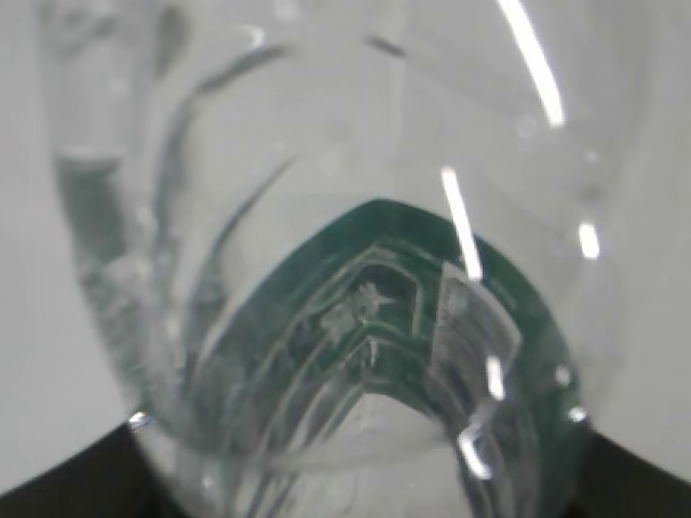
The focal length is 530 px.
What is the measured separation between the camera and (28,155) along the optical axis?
0.35 m

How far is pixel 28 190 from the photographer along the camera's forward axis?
35.9 cm

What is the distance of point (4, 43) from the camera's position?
32.5 centimetres

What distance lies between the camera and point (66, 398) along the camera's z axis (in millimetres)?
395

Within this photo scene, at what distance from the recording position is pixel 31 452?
1.295 feet

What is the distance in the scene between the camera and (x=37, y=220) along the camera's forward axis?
1.213ft

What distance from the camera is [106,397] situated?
40.0 cm

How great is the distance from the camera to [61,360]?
0.39m

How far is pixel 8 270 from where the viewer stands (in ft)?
1.16
